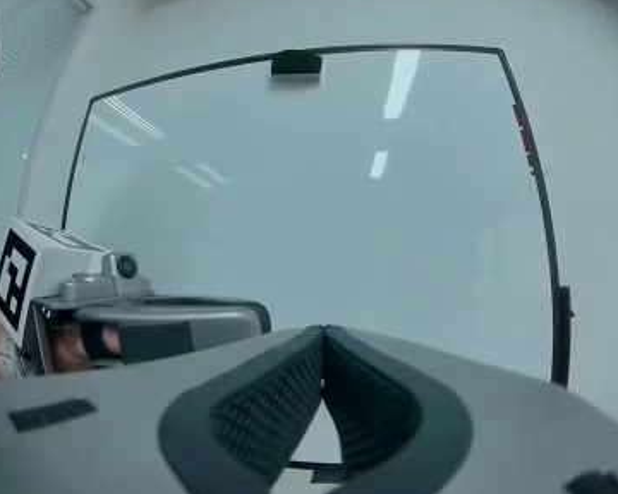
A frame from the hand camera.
Can the camera see the whiteboard right now?
Yes.
Depth comparison between the spot at pixel 448,258 and the spot at pixel 160,4: which is farther? Use a full sentence.
Checking the spot at pixel 448,258 against the spot at pixel 160,4, the farther from the camera turns out to be the spot at pixel 160,4.
